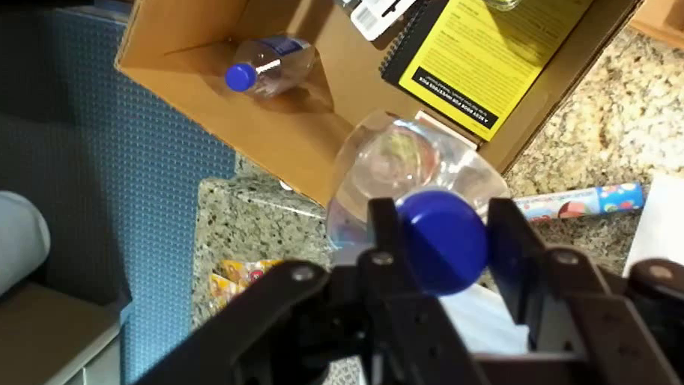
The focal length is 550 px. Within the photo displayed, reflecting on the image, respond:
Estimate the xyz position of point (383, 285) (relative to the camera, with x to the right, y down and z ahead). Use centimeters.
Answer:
(0.9, 2.0, 11.8)

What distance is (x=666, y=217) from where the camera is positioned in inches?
25.69

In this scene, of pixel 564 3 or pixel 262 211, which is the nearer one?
pixel 564 3

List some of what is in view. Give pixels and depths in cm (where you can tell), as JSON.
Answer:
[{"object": "clear bottle", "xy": [273, 67]}, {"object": "yellow book", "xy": [486, 58], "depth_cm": 66.6}]

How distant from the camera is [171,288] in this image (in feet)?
7.050

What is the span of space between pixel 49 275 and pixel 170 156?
86.6 centimetres

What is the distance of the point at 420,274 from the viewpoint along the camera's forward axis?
163mm

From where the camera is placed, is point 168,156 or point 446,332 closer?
point 446,332

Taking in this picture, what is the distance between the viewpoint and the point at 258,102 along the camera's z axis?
2.254 ft

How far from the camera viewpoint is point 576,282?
11.9cm

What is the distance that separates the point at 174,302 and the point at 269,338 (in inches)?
86.72

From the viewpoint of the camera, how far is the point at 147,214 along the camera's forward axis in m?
2.050

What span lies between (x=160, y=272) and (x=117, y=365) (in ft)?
1.822

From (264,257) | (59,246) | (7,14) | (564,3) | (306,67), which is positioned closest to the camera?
(564,3)

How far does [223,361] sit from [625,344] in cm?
6.8

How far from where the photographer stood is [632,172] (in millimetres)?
710

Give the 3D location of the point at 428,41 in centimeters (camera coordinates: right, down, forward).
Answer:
(10.7, -18.8, 68.0)

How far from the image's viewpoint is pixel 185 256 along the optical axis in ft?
6.800
